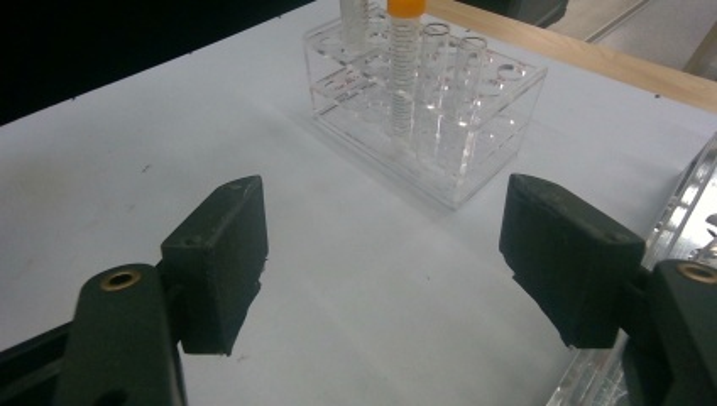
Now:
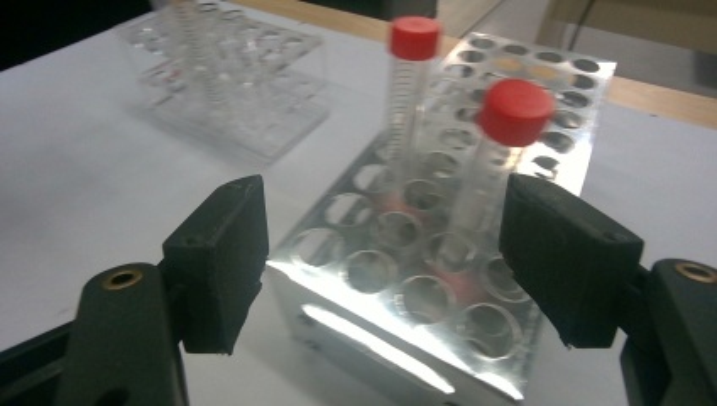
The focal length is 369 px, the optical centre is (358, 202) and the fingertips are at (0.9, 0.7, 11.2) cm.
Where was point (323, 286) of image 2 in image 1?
out of view
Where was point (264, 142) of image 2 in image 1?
[451, 183]
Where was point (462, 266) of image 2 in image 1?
out of view
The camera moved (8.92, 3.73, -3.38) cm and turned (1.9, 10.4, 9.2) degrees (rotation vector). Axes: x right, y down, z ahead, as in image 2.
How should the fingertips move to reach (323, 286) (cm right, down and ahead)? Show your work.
In image 1: out of view, so can't triangulate
Depth ~ 13.9 cm
Right of the camera = (x - centre x) * depth / focal length = (323 - 358) * 13.9 / 369 = -1.3 cm
Down from the camera = (y - centre y) * depth / focal length = (286 - 202) * 13.9 / 369 = 3.2 cm
Offset = (right, down, depth) - fingertips = (-1.3, 3.2, 13.9) - (0.9, 0.7, 11.2) = (-2.2, 2.5, 2.7) cm
Between the fingers? no
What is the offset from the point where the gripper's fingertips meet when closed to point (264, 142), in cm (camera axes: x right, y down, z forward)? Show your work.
In image 1: (451, 183)
Lens distortion: small
Corrected for the turn = (451, 183) rotated by (-1.9, -10.4, -9.2) degrees = (379, 187)
Shift in x = 379 - 264 = 115 px
Pixels from centre = 379 - 358 = 21 px
Depth = (focal length * move right - pixels from centre * move ahead) / shift = (369 * 8.92 - 21 * (-3.38)) / 115 = (3291.48 - (-70.98)) / 115 = 3362.46 / 115 = 29.2 cm
Right of the camera = (x - centre x) * depth / focal length = (264 - 358) * 29.2 / 369 = -7.4 cm
Down from the camera = (y - centre y) * depth / focal length = (142 - 202) * 29.2 / 369 = -4.7 cm
Offset = (right, down, depth) - fingertips = (-7.4, -4.7, 29.2) - (0.9, 0.7, 11.2) = (-8.3, -5.4, 18.0) cm
Between the fingers? no
